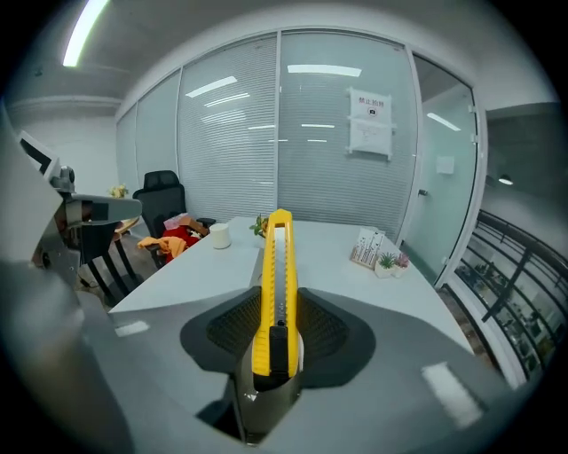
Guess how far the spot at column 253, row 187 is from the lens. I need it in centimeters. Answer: 105.0 centimeters.
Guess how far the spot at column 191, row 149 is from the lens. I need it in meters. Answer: 1.033 meters.
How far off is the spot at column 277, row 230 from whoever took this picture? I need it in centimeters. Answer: 12.3 centimeters.
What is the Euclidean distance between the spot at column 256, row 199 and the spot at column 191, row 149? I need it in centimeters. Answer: 83.1 centimeters.
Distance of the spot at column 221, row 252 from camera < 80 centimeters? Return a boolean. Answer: True
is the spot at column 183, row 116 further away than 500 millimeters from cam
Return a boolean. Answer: True
